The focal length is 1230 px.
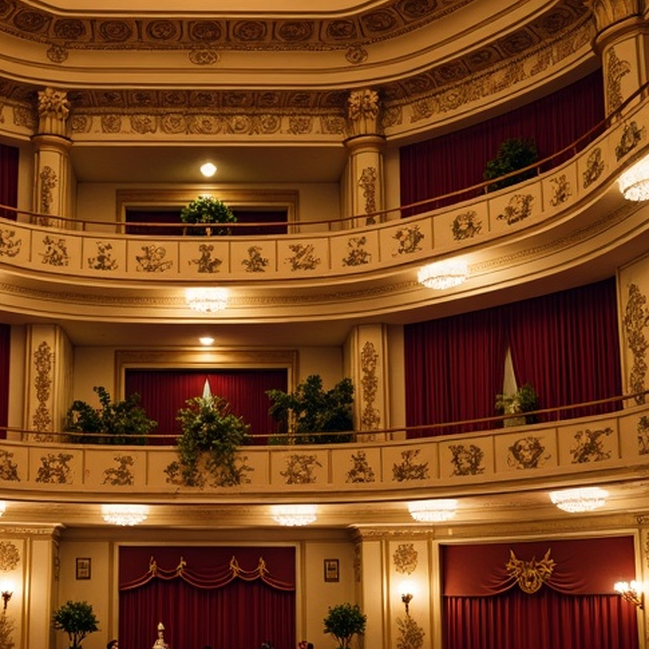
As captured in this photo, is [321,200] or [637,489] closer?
[637,489]

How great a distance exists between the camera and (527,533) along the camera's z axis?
2294 cm

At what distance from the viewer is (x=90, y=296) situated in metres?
24.5

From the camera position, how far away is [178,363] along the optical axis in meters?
26.8

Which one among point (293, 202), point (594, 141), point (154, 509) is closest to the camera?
point (594, 141)

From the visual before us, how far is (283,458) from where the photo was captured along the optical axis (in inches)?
935

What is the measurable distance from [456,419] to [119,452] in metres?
6.57

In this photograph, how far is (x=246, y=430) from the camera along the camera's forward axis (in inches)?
941

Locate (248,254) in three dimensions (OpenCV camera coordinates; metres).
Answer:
(-1.53, -1.39, 24.60)

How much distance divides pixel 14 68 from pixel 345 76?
691cm

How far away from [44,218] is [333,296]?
6014 millimetres

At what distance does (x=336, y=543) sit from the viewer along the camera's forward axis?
83.6 ft

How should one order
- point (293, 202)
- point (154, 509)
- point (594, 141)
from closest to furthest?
point (594, 141) → point (154, 509) → point (293, 202)

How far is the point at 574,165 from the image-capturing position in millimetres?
20675

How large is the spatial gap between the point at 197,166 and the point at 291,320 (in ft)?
15.3

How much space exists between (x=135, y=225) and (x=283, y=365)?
4.51m

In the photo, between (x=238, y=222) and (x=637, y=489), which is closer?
(x=637, y=489)

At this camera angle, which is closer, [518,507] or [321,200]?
[518,507]

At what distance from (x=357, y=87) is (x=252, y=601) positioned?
1079cm

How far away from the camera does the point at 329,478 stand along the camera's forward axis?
23.6m

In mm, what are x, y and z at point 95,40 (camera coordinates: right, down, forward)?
(-4792, -5954, 25221)

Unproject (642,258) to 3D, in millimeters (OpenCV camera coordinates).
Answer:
(5148, -1095, 20650)

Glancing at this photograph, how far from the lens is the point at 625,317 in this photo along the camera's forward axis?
21.0 metres
